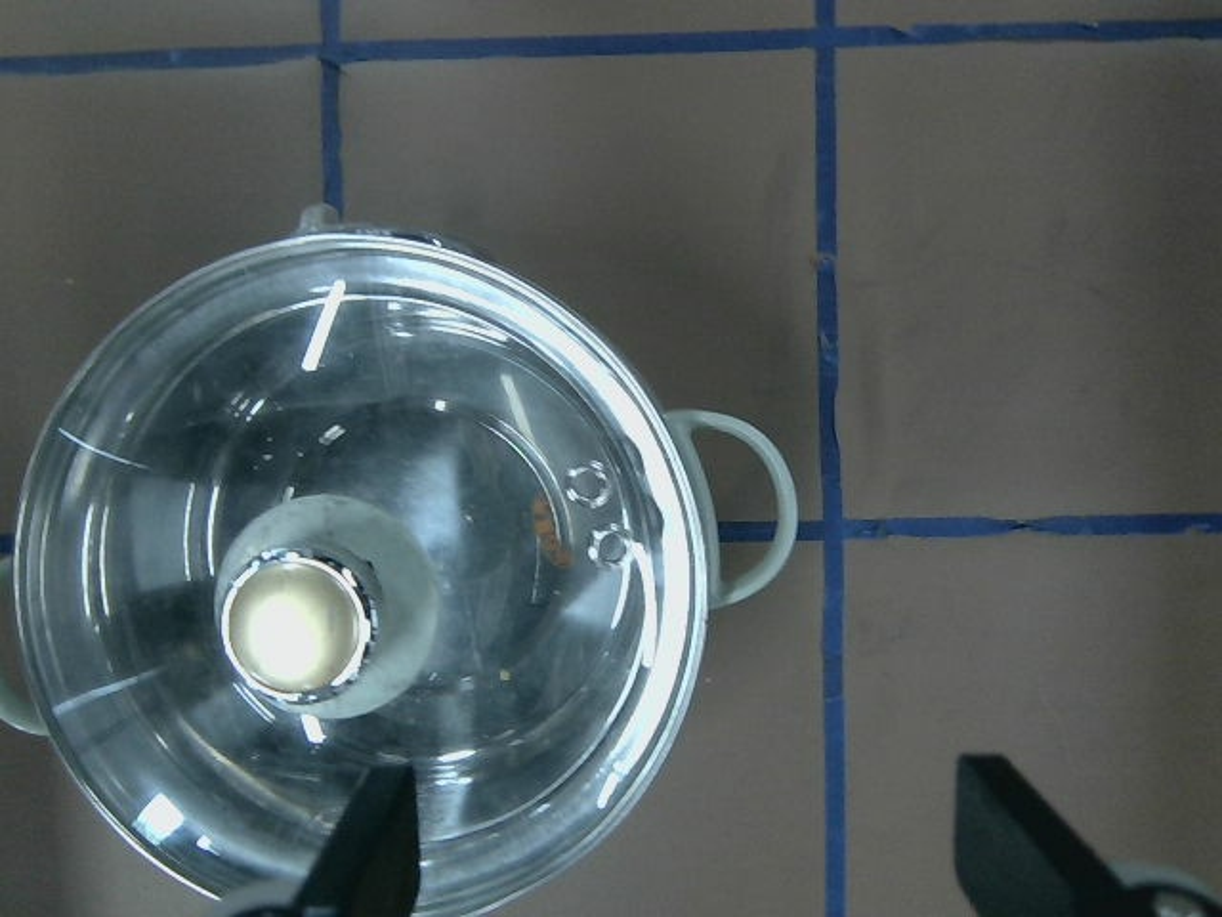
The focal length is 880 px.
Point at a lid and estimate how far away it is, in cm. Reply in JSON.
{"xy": [358, 511], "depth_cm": 27.3}
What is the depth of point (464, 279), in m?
0.302
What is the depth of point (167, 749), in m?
0.330
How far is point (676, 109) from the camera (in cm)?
42.8
